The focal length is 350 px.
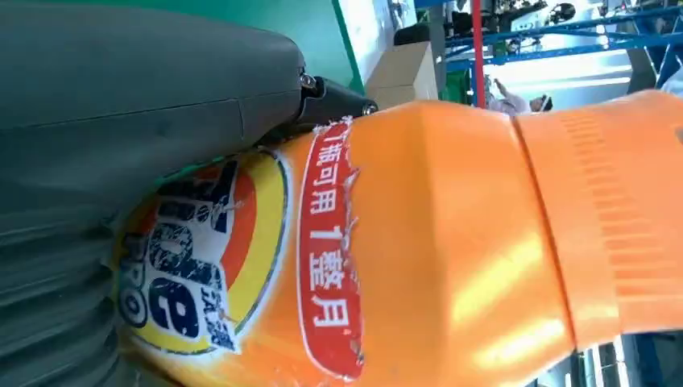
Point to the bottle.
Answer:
[419, 242]

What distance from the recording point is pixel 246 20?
0.444 meters
